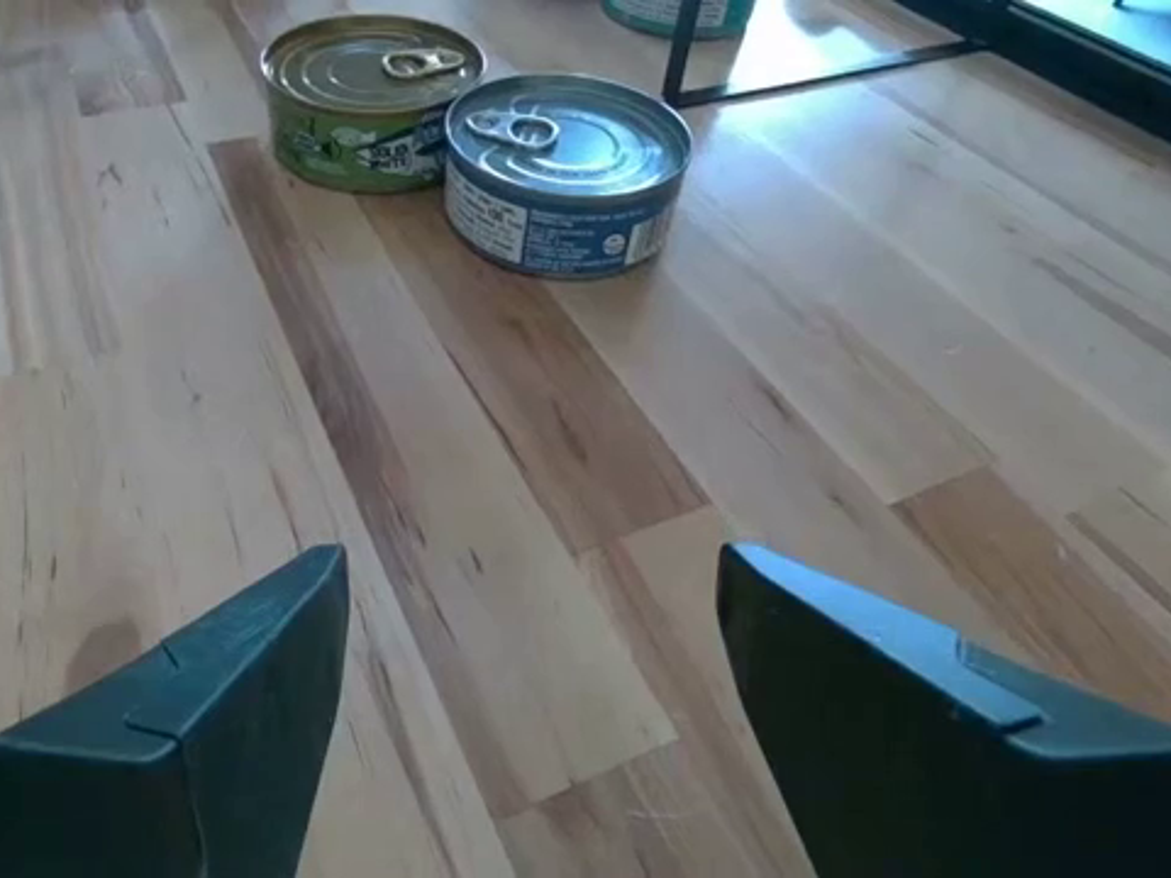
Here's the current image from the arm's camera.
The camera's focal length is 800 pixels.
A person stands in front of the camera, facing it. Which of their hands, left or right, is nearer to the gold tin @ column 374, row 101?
right

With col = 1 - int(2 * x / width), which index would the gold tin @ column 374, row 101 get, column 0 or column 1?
column 1

